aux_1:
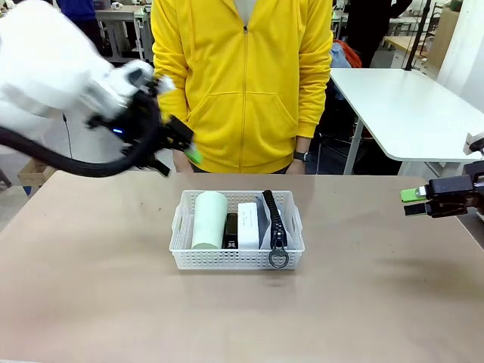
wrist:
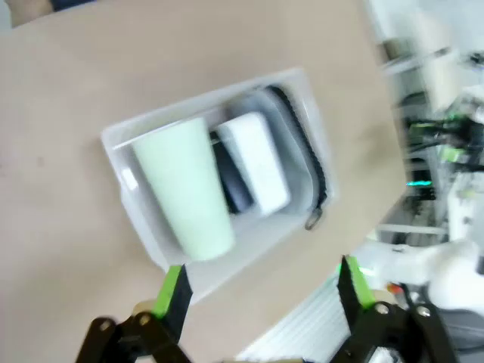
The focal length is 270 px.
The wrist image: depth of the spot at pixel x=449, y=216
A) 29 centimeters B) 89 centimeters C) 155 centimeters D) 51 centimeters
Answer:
C
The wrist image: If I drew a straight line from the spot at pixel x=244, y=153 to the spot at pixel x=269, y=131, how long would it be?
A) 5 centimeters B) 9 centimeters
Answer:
A
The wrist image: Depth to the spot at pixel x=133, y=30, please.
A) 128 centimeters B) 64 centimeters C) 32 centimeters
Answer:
C
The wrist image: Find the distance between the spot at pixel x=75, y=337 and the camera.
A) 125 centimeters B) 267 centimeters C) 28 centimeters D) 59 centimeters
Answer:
C
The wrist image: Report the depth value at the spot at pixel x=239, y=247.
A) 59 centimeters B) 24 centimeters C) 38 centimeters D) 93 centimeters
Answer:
C
